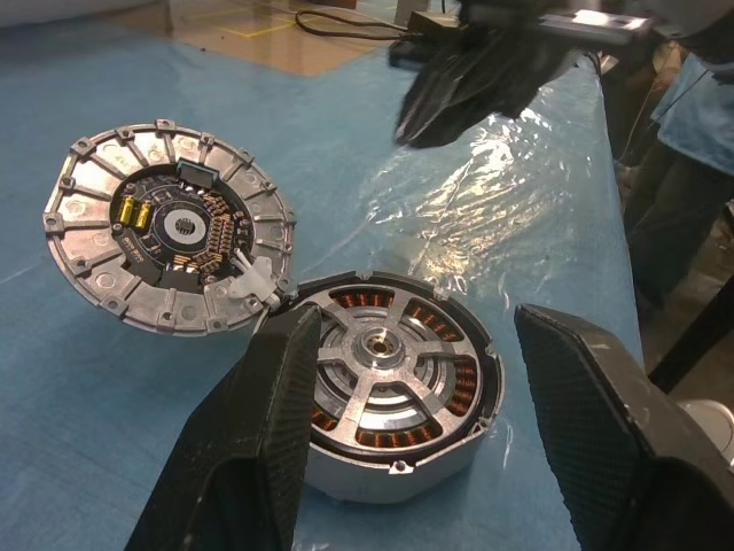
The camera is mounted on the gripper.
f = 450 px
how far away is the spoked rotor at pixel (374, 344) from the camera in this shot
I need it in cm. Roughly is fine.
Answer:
18 centimeters
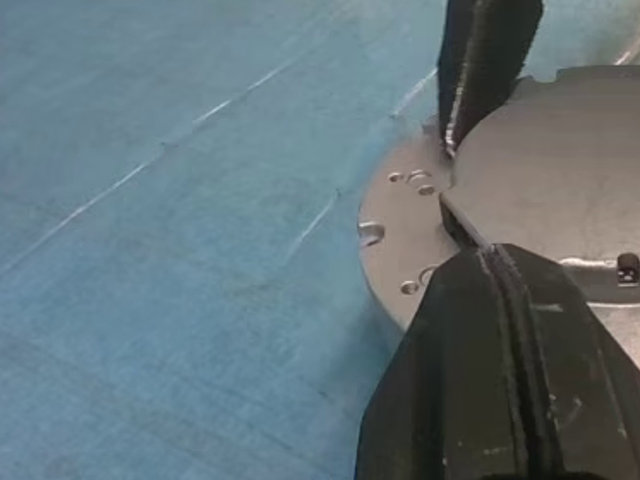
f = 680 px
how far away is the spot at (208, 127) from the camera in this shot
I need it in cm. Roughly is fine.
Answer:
25 centimeters
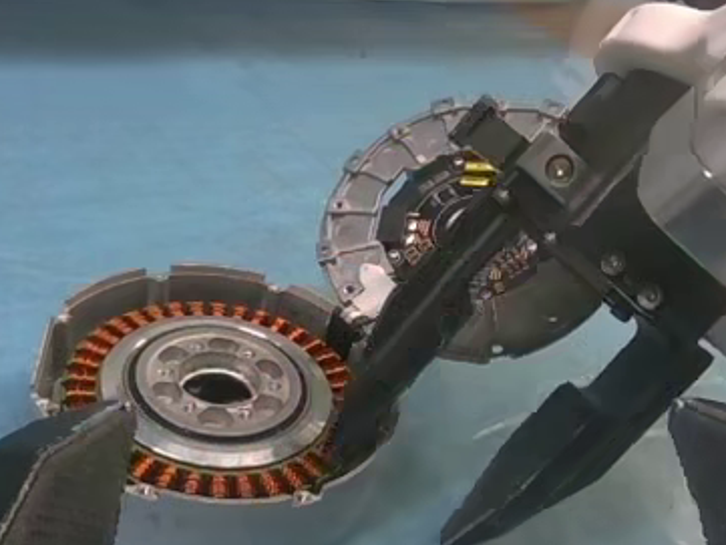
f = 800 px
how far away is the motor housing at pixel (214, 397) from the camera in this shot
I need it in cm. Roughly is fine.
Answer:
21 centimeters
